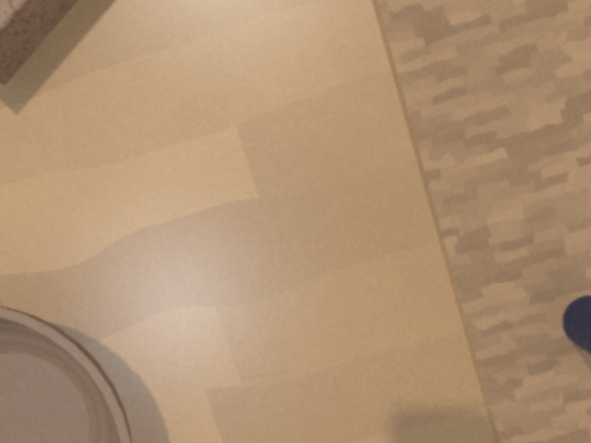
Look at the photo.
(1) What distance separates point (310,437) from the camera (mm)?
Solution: About 232 millimeters.
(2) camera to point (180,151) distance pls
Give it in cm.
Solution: 22.6 centimeters or so.
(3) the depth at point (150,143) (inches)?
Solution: About 8.9 inches.
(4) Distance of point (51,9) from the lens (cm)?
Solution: The depth is 21.3 centimeters.
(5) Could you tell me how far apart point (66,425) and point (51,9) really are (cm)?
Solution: approx 14.4 centimeters
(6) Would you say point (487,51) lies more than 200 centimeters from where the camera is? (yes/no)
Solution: No
